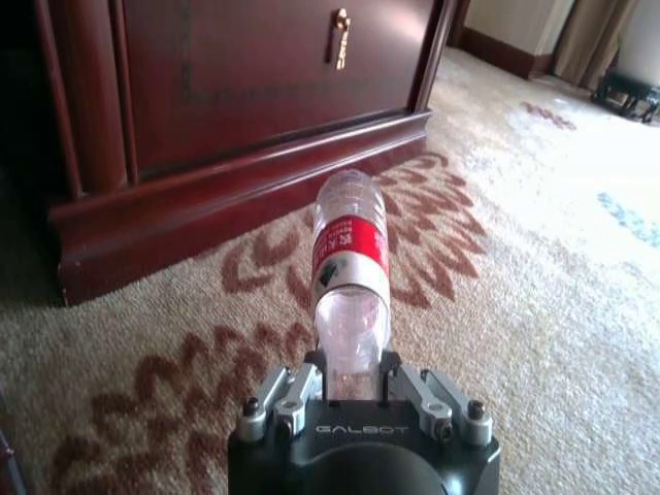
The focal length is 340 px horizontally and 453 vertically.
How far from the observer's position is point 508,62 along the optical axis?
2.00 m

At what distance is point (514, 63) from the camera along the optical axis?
6.506ft

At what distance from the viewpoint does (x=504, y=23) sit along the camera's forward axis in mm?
2001

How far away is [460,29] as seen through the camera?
2128 mm

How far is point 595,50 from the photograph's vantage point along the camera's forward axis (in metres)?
2.21
